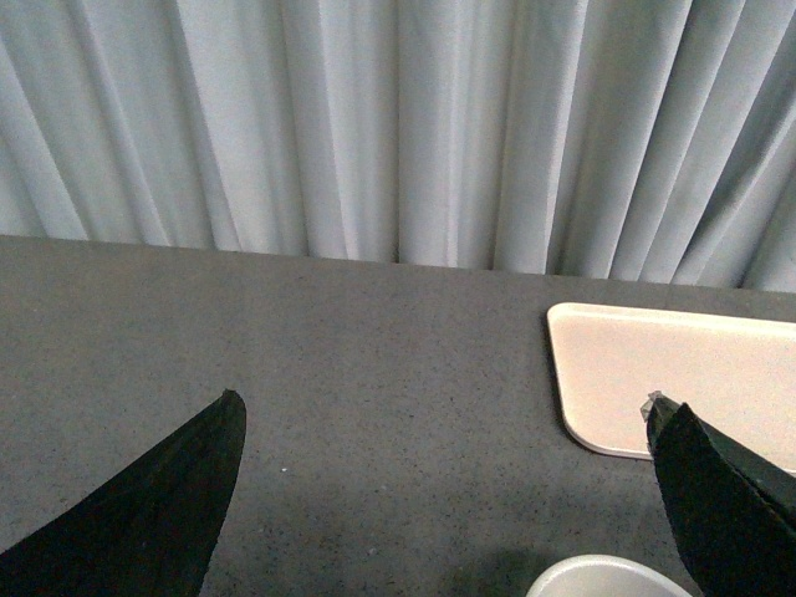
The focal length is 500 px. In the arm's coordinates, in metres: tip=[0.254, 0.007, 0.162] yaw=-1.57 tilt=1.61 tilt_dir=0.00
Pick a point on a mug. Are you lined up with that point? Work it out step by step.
Mug: pixel (602, 575)
Spot straight below the gripper: below the picture
Gap right in the picture: about 0.099 m
Gap up in the picture: about 0.077 m
Picture right, in the arm's axes = (cos(yaw), sin(yaw)) = (cos(-1.57), sin(-1.57)) = (0.001, -1.000)
Picture up, in the arm's axes = (-sin(yaw), cos(yaw)) = (1.000, 0.001)
Move = gap right * picture right + gap up * picture up = 0.099 * (0.001, -1.000) + 0.077 * (1.000, 0.001) = (0.077, -0.099) m
Goal = tip + move = (0.254, 0.007) + (0.077, -0.099) = (0.331, -0.092) m
Distance to move = sqrt(0.077^2 + (-0.099)^2) = 0.125 m
Lined up (within 0.02 m)? 0.125 >= 0.02, so no
